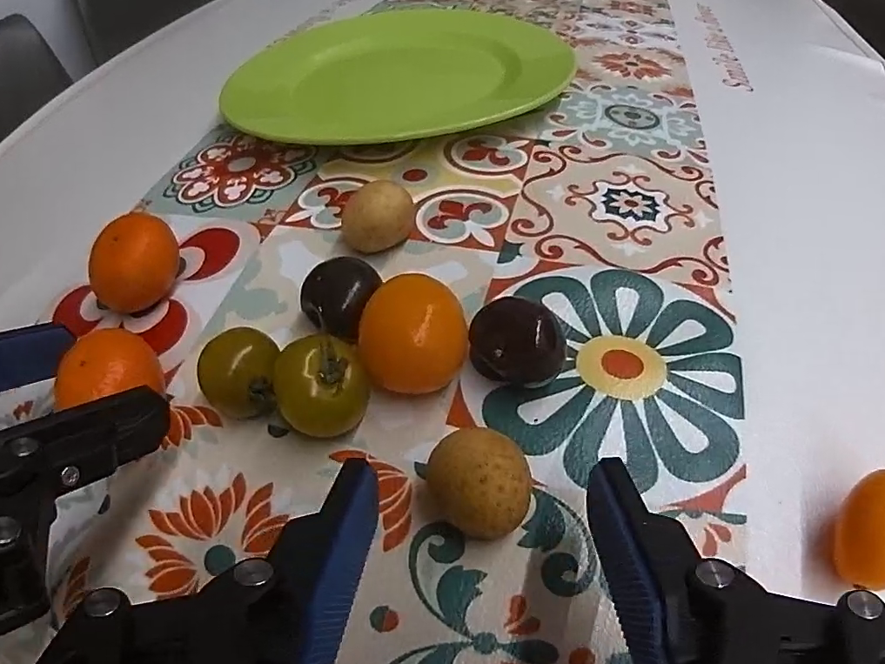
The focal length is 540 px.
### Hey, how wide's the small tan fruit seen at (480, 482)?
1.0 inches

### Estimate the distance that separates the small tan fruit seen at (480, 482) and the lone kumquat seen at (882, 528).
4.3 inches

